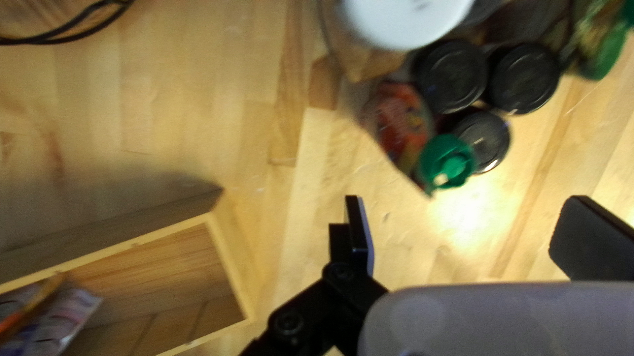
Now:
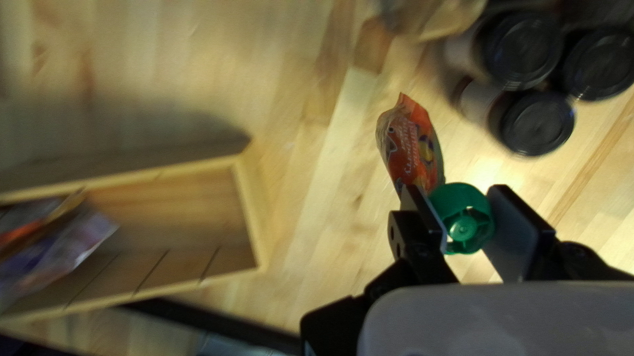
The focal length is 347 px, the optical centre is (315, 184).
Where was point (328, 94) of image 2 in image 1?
[290, 135]
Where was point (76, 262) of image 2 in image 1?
[63, 344]
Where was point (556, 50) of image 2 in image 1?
[481, 73]
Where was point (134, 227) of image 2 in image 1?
[119, 295]
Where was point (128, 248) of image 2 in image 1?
[116, 318]
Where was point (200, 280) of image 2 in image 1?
[189, 340]
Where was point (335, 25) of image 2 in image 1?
[286, 73]
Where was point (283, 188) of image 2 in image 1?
[263, 231]
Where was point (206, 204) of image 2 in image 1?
[189, 260]
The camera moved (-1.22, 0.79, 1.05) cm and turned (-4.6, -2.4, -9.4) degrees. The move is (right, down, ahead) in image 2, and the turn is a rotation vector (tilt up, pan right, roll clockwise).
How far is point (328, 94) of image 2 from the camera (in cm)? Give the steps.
In image 1: (290, 135)
Lens distortion: small
With the camera's turn undone = (290, 135) rotated by (4.6, 2.4, 9.4) degrees = (315, 104)
Shift in x = 315 - 328 = -13 px
Pixels from centre = 315 - 315 = 0 px
Depth = (focal length × move right - pixels from centre × move ahead) / shift = (347 × (-1.22) - 0 × 1.05) / (-13) = (-423.34 - 0) / (-13) = -423.34 / (-13) = 32.6 cm
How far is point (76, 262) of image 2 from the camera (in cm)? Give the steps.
In image 1: (63, 344)
Lens distortion: small
With the camera's turn undone = (63, 344) rotated by (4.6, 2.4, 9.4) degrees = (72, 268)
Shift in y = 268 - 262 = 6 px, too small to triangulate
Depth by eye ≈ 32.0 cm
